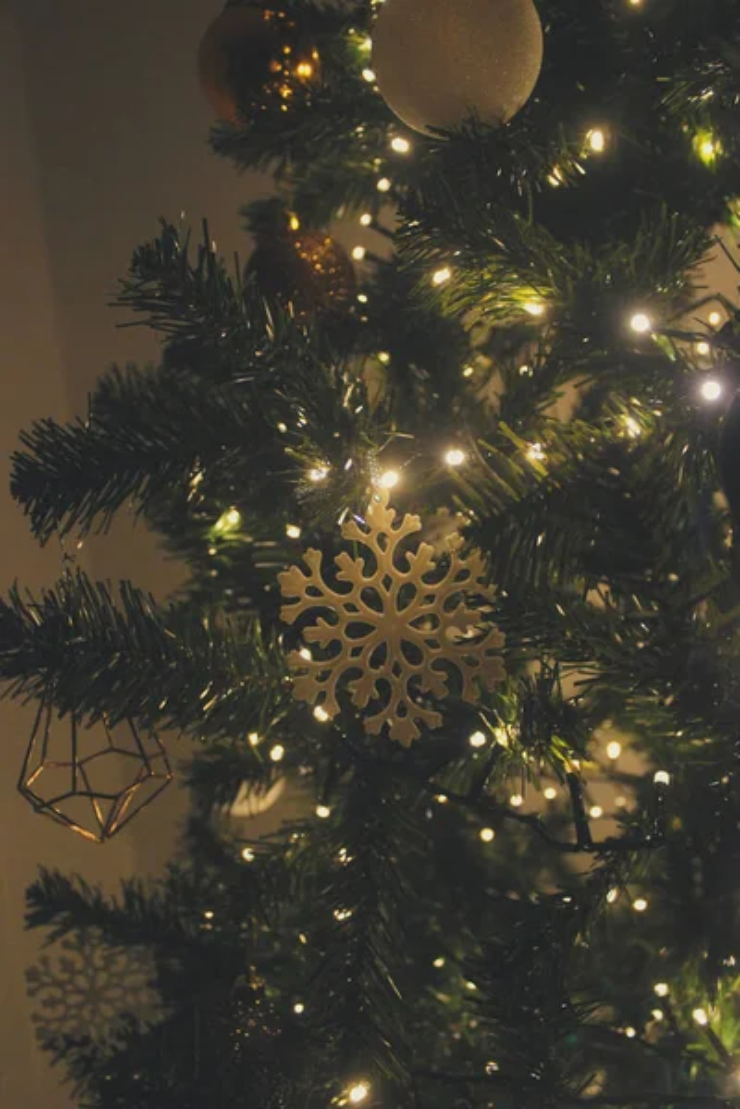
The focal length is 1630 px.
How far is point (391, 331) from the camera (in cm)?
91.0
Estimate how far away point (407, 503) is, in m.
0.814
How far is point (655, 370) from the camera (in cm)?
71.3
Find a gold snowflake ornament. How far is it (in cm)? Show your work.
Position in the image: (391, 625)
Edge pixels: (309, 549), (474, 701)
Span in the image = sqrt((474 - 309)**2 + (701 - 549)**2) = 224 px
Actual span ~ 9.5 cm
Distance = focal length * actual span / span in the image = 1630 * 9.5 / 224 = 69.1 cm
